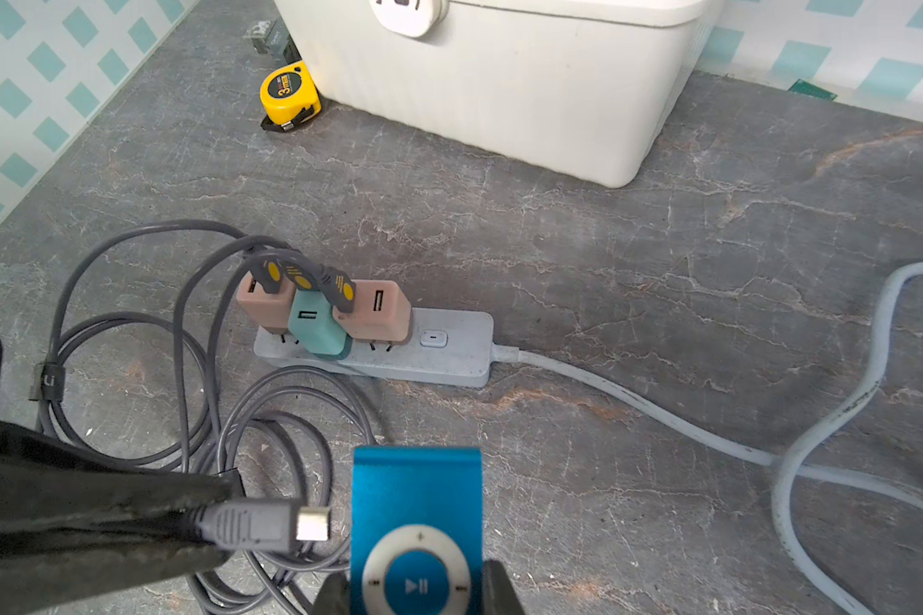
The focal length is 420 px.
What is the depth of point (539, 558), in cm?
25.3
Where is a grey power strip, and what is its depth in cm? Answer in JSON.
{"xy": [445, 352], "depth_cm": 28.1}
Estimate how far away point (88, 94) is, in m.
0.572
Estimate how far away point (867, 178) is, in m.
0.284
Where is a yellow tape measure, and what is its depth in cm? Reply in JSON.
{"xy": [285, 92], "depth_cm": 40.9}
